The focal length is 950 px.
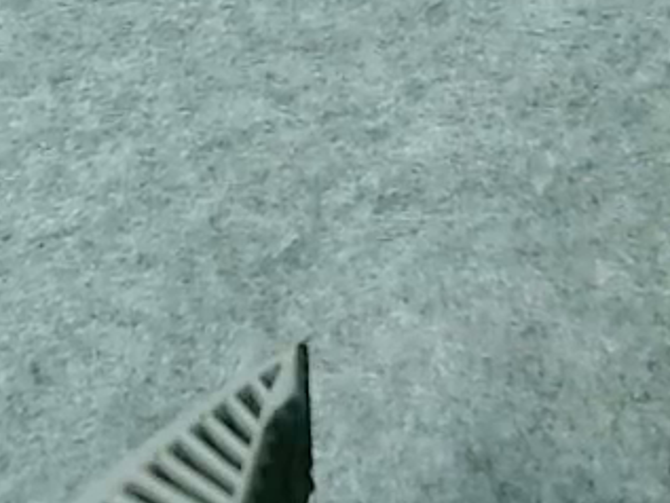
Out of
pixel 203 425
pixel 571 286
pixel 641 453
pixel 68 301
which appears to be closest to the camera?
pixel 203 425

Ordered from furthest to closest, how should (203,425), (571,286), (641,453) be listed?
(571,286)
(641,453)
(203,425)

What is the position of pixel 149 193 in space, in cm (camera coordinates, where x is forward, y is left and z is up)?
(24.6, 4.7, 1.5)

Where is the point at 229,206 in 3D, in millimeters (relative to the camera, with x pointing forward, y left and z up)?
(239, 26, 11)

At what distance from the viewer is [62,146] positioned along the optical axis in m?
0.260

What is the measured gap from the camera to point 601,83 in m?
0.243

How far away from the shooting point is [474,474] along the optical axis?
7.54 inches

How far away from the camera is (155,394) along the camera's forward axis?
21.4cm

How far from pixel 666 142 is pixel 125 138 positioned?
0.140 meters

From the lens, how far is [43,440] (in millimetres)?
213

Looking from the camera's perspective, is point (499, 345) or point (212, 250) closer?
point (499, 345)

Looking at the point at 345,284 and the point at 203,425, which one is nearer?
the point at 203,425

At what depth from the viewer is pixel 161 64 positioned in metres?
0.272

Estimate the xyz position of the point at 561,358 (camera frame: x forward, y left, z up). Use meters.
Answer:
(0.202, -0.048, -0.023)

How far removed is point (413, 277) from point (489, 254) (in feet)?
0.061

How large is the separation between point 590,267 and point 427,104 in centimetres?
6.4

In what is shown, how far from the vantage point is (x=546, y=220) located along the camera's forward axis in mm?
222

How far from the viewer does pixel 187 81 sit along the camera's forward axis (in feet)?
0.875

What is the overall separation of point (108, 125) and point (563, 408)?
0.143 m

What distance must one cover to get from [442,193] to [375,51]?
0.176 feet

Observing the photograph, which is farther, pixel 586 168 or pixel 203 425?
pixel 586 168

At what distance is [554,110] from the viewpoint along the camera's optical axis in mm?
240
